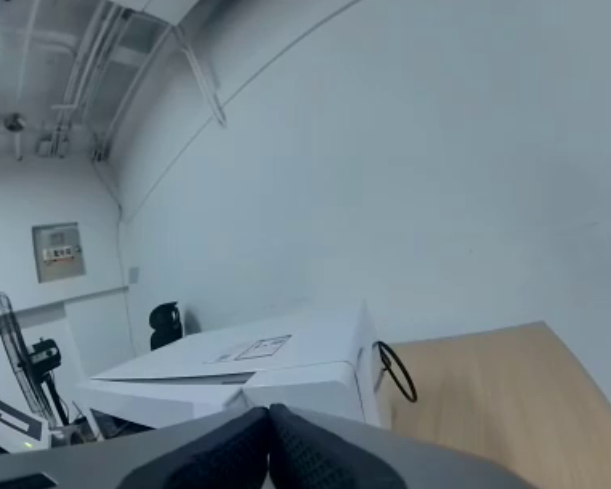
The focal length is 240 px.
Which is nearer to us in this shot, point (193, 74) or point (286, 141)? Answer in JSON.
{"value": "point (286, 141)"}
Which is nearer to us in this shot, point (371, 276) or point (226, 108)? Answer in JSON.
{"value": "point (371, 276)"}
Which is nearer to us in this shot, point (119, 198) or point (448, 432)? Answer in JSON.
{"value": "point (448, 432)"}
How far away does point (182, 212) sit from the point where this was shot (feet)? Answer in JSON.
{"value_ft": 5.4}
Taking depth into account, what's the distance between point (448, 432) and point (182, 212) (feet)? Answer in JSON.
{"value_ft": 6.1}
